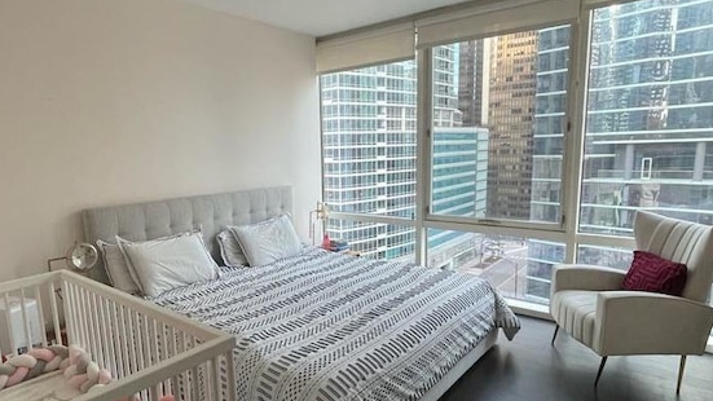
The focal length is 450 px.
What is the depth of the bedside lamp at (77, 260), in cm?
281.4
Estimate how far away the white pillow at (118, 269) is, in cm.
293.1
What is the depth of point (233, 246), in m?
3.639
